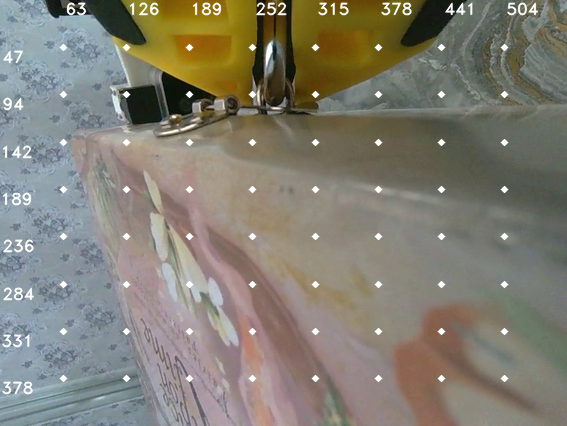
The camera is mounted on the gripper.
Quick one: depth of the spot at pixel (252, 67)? 0.071 m
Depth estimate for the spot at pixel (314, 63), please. 0.070 m
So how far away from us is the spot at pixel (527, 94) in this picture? 0.127 m
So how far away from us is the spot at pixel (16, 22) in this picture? 0.531 m
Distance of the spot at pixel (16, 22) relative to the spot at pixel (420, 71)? 0.637 m
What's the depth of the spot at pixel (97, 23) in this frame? 0.577 m
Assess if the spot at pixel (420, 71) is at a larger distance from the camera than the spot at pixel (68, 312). no
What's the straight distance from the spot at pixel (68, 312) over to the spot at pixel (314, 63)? 1.494 m
